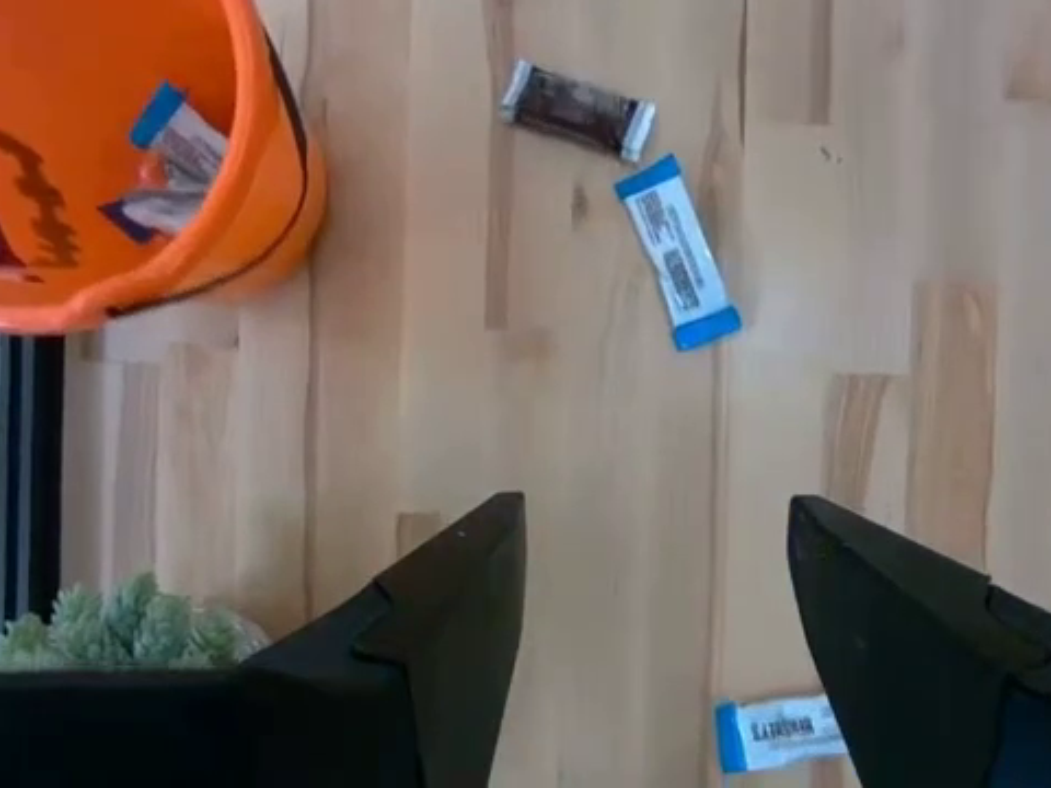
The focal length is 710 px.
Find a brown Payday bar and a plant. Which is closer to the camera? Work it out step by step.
Brown Payday bar: pixel (557, 106), depth ~ 36.4 cm
Plant: pixel (139, 631), depth ~ 29.4 cm
Depths: 29.4 < 36.4
Closer to the camera: plant
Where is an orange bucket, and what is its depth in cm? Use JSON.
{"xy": [27, 79], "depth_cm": 31.1}
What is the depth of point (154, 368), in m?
0.381
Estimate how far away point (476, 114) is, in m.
0.373
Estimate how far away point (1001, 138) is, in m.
0.363
